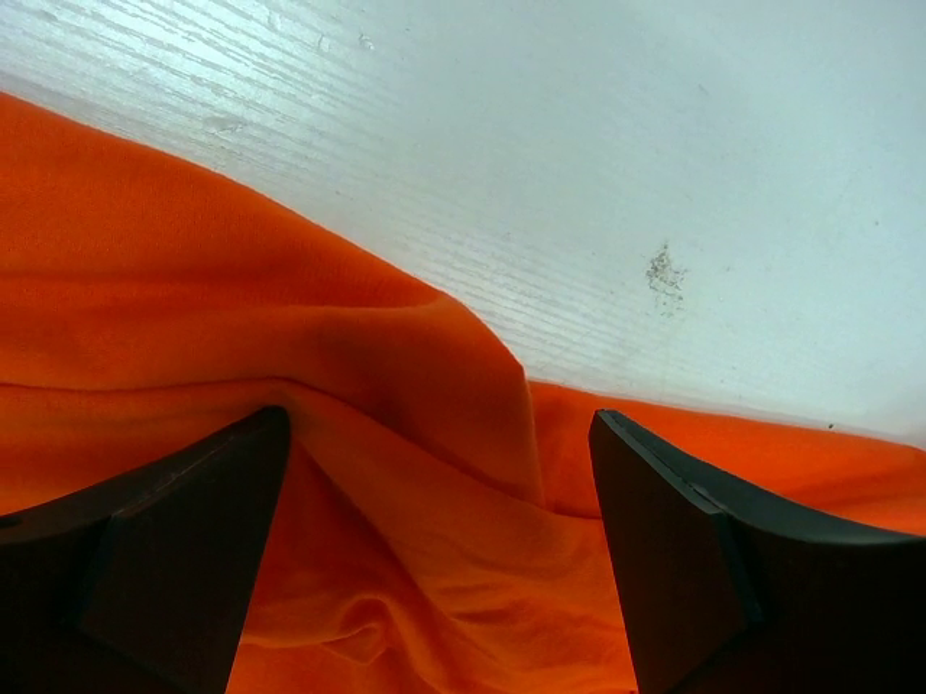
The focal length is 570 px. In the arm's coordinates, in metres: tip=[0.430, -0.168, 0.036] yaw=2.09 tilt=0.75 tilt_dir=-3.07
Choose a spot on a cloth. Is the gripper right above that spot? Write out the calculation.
Cloth: at (175, 304)
Spot straight below the gripper: (423, 409)
Error right in the image ≈ -0.061 m
Error up in the image ≈ 0.031 m
Image right, in the arm's axes = (cos(yaw), sin(yaw)) = (cos(2.09), sin(2.09)) = (-0.496, 0.868)
Image up, in the arm's axes = (-sin(yaw), cos(yaw)) = (-0.868, -0.496)
Move = error right × image right + error up × image up = -0.061 × (-0.496, 0.868) + 0.031 × (-0.868, -0.496) = (0.003, -0.068) m
Target = tip + move = (0.430, -0.168) + (0.003, -0.068) = (0.433, -0.236) m
Distance to move = √(0.003² + (-0.068)²) = 0.068 m
Lined up (within 0.02 m)? 0.068 ≥ 0.02, so no
